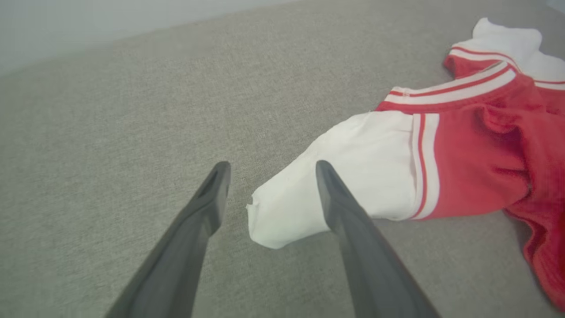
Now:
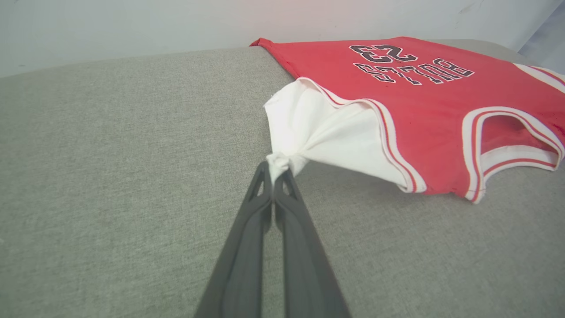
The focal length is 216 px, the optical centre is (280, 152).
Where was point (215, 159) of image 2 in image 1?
[145, 155]
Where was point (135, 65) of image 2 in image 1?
[80, 61]
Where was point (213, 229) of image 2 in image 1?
[139, 225]
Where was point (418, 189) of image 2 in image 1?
moved
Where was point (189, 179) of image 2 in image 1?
[120, 179]
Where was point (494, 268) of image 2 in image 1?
[421, 245]
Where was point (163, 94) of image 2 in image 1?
[102, 91]
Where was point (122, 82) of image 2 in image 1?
[66, 83]
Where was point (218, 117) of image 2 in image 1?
[152, 110]
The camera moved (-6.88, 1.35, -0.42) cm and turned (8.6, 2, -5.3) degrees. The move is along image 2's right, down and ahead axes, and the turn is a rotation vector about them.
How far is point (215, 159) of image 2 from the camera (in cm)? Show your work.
Match in image 1: (145, 155)
Lens distortion: small
Corrected for the turn = (145, 155) rotated by (-8.6, -2, 5.3) degrees = (132, 175)
Shift in x = 132 − 215 = -83 px
Pixels from centre = 132 − 280 = -148 px
Depth = (focal length × move right − pixels from centre × move ahead) ÷ shift = (216 × (-6.88) − (-148) × (-0.42)) ÷ (-83) = (-1486.08 − 62.16) ÷ (-83) = -1548.24 ÷ (-83) = 18.7 cm
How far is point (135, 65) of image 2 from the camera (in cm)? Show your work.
Match in image 1: (80, 61)
Lens distortion: too large to triangulate
Depth by eye ≈ 28.4 cm
